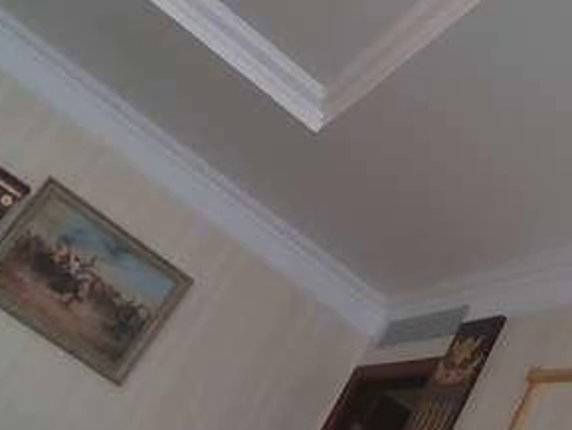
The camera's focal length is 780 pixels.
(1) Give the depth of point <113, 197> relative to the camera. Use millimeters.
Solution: 3739 mm from the camera.
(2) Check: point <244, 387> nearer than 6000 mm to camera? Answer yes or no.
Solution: yes
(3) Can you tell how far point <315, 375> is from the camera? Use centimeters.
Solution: It's roughly 388.3 cm from the lens.
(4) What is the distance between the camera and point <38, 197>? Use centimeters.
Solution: Somewhere near 360.8 cm.
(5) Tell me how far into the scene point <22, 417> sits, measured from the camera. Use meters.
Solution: I'd say 3.372 m.
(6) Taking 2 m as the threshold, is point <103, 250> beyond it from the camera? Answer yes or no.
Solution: yes
